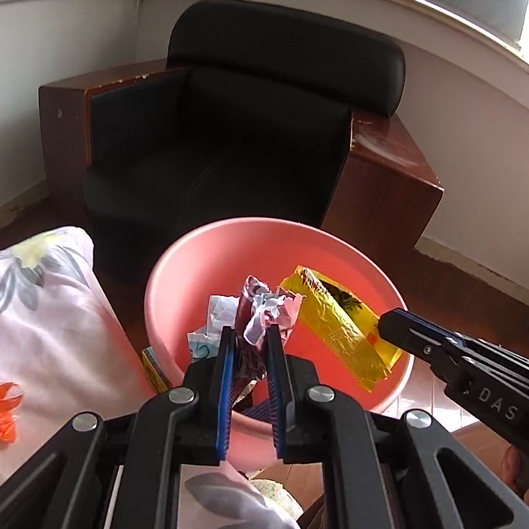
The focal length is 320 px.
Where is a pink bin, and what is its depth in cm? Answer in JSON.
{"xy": [209, 261], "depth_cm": 30.7}
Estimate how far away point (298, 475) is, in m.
0.568
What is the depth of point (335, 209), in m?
0.524
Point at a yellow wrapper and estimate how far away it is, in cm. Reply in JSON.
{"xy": [323, 316], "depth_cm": 18.6}
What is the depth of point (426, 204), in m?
0.462
